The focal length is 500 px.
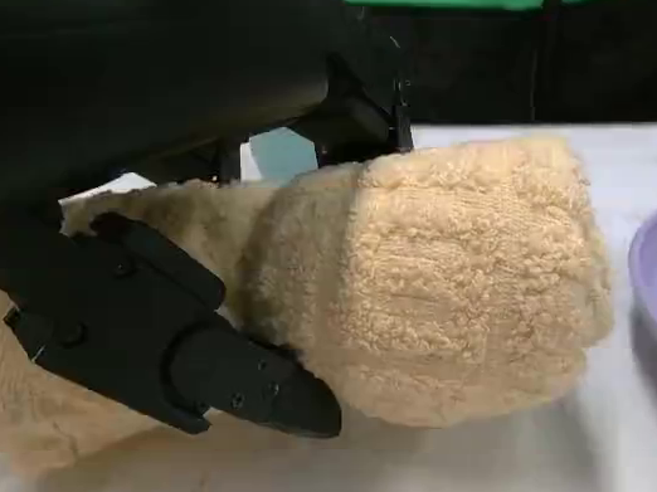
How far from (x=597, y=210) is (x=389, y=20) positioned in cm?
59.9

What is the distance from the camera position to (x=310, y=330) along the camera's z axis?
10.9cm

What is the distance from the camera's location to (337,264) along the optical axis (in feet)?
0.346

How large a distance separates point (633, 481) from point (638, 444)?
0.042 ft

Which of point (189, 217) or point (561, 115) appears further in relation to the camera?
point (561, 115)

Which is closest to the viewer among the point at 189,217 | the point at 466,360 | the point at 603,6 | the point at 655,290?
the point at 466,360

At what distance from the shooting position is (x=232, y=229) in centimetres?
12.1

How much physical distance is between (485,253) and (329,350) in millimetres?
39

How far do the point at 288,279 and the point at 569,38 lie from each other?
73.3cm

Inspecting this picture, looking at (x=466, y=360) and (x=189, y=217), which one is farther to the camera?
(x=189, y=217)

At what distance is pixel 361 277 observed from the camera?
102 millimetres

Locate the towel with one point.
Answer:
(431, 291)

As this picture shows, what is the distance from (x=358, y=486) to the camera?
13.2 centimetres

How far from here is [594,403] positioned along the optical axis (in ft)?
0.476

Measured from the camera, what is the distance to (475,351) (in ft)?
0.316

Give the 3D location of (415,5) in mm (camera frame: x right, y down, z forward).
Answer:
(132, -366, 734)

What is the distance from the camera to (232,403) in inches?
3.89

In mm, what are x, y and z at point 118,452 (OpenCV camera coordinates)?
(-64, 63, 153)
